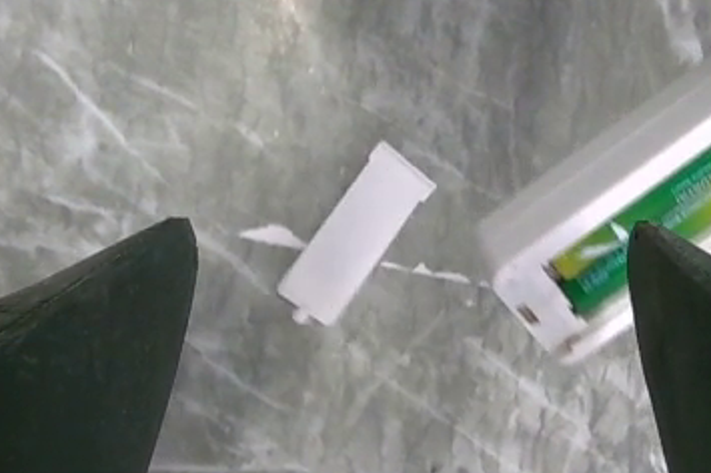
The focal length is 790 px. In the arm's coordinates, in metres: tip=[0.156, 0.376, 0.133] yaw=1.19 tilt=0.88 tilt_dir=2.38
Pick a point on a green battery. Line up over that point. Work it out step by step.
Green battery: pixel (703, 195)
Where the gripper would land: (272, 174)
Offset right in the picture ≈ 0.062 m
Offset up in the picture ≈ 0.007 m (measured parallel to the ground, though from here the point appears below the landing spot)
Picture right, in the arm's axes = (cos(yaw), sin(yaw)) = (cos(1.19), sin(1.19)) = (0.372, 0.928)
Picture up, in the arm's axes = (-sin(yaw), cos(yaw)) = (-0.928, 0.372)
Move = offset right · picture right + offset up · picture up = 0.062 · (0.372, 0.928) + 0.007 · (-0.928, 0.372) = (0.017, 0.060) m
Goal = tip + move = (0.156, 0.376) + (0.017, 0.060) = (0.173, 0.436) m
Distance to move = √(0.017² + 0.060²) = 0.062 m
Lined up to begin with (within 0.02 m)? 0.062 ≥ 0.02, so no
